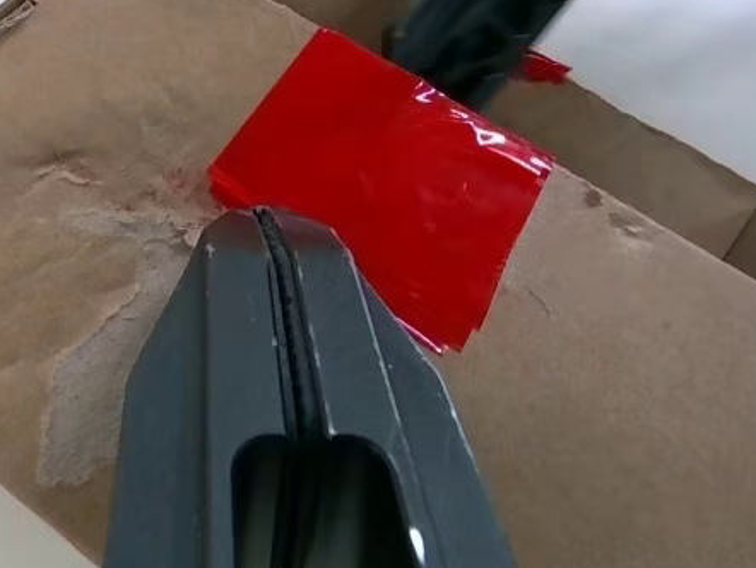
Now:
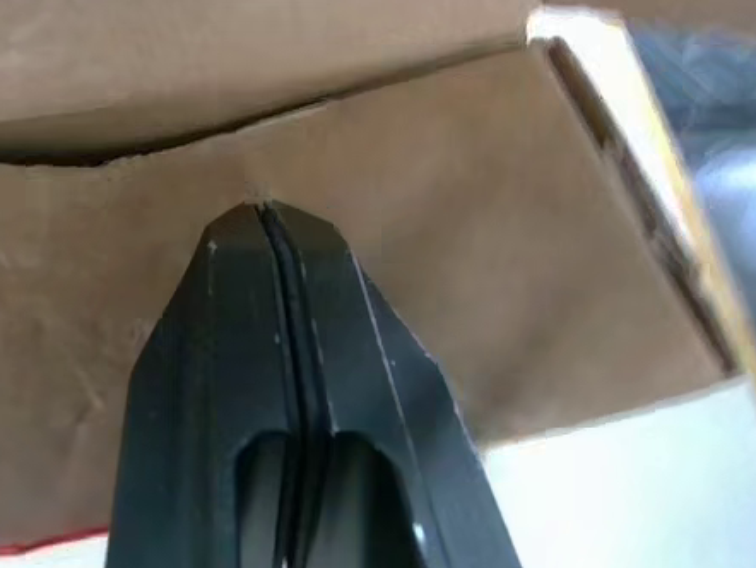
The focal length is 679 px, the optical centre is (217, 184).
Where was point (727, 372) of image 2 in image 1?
out of view
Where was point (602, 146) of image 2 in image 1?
out of view
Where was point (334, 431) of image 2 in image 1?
on the gripper
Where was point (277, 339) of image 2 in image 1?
on the gripper
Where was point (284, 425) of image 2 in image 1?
on the gripper
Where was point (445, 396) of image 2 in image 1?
on the gripper
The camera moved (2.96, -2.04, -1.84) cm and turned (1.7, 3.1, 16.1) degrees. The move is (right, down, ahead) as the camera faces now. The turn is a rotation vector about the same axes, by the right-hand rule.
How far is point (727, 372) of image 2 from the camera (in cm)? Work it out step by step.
Match in image 1: out of view, so can't triangulate
Estimated depth ~ 8.8 cm
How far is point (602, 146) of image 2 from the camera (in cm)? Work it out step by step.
Match in image 1: out of view, so can't triangulate
Estimated depth ~ 10.3 cm
